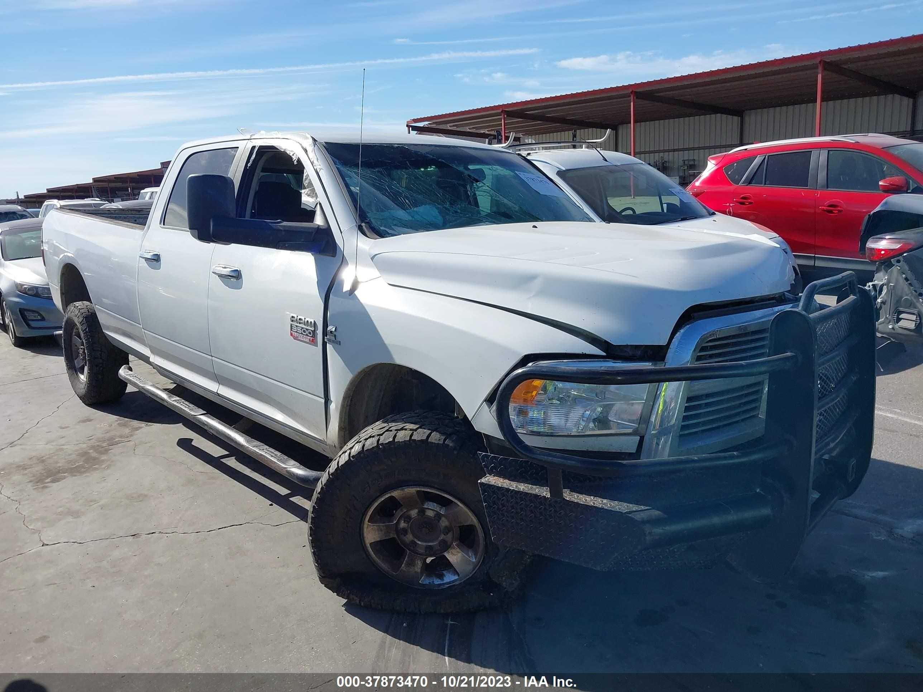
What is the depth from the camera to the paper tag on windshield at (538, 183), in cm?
420.3
